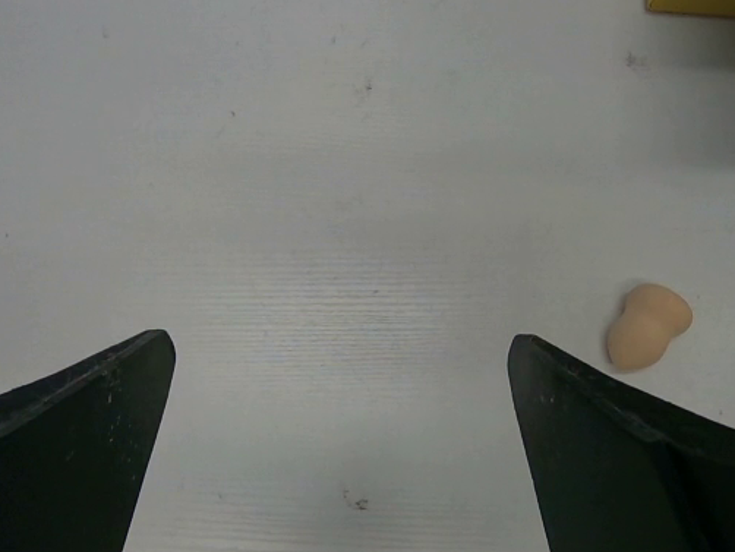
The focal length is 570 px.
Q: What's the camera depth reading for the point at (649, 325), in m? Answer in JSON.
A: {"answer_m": 0.338}
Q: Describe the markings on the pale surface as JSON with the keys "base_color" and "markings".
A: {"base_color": "pale grey-white", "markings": ["small dark specks and smudges", "faint horizontal lines"]}
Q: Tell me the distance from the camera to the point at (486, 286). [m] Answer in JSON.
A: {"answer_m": 0.369}
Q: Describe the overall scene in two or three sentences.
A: A mostly bare, pale grey-white surface is seen between two dark gripper fingers. A small, smooth, peach-coloured object with two rounded lobes lies on the right, near the right finger. Part of a yellowish object shows in the top right corner.
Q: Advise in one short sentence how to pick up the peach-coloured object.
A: Move the gripper to the right until the object is between the fingers, then close them gently around its narrower middle.
